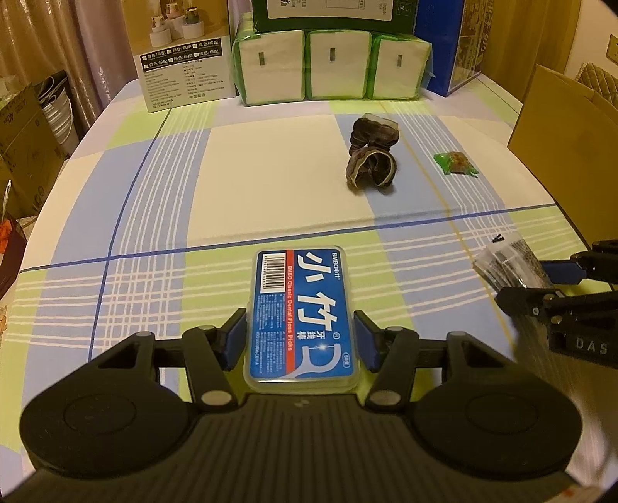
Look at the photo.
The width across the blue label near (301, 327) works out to 4.7cm.
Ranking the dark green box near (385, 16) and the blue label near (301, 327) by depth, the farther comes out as the dark green box.
